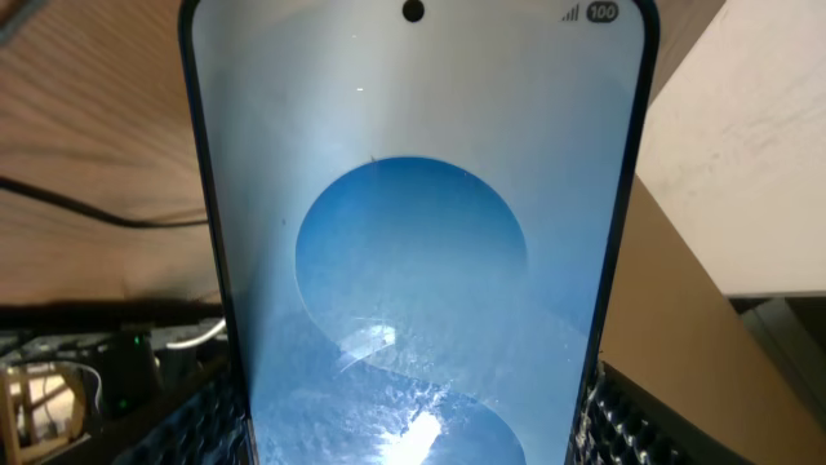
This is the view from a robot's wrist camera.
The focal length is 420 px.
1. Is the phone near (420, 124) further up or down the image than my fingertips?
up
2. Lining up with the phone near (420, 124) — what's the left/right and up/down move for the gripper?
0.2 cm to the right, then 5.7 cm up
